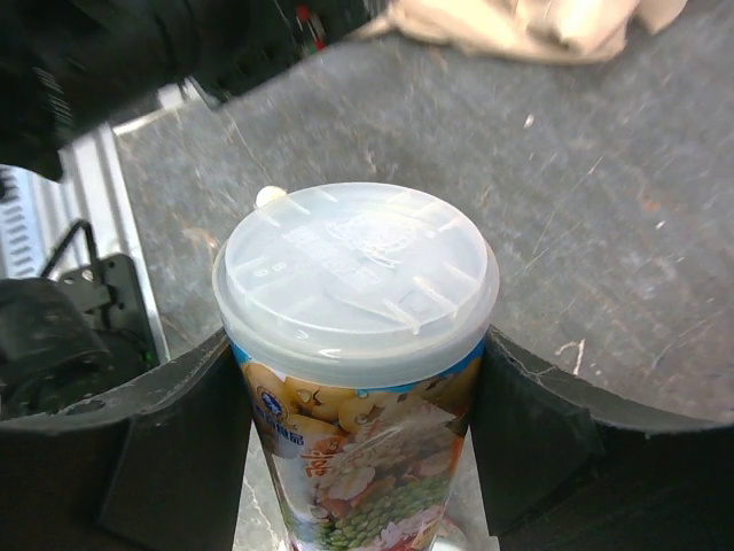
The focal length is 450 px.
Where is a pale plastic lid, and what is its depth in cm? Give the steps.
Pixel: (360, 284)
Endpoints: (213, 285), (498, 285)
Apparent size = 498 − 213 = 285 px
True size ≈ 6.3 cm
Distance = focal length × true size ÷ apparent size = 450 × 6.3 ÷ 285 = 9.9 cm
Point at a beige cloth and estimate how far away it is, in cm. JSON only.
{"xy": [544, 31], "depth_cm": 37.1}
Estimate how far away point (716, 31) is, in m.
0.412
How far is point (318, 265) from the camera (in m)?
0.100
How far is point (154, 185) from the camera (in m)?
0.426
